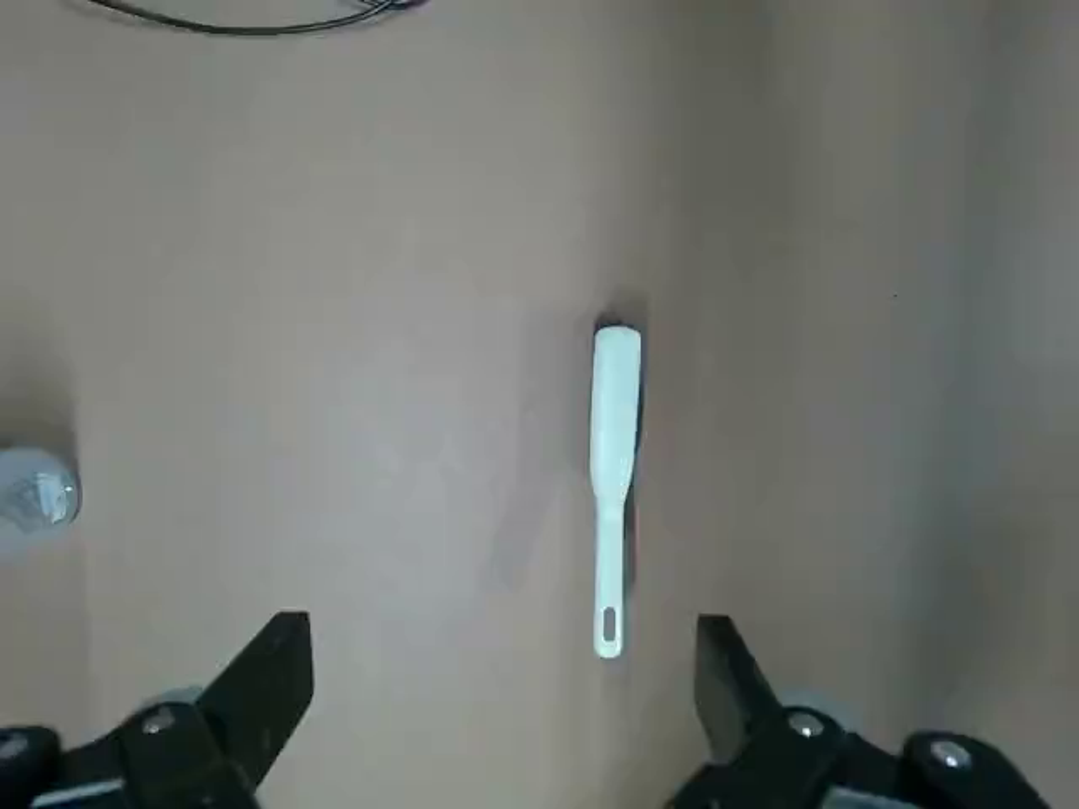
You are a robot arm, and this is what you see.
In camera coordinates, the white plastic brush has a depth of 0.538 meters.
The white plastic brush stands 0.089 meters high.
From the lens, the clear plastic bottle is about 0.594 meters away.
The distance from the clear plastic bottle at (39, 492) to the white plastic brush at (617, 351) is 0.540 meters.
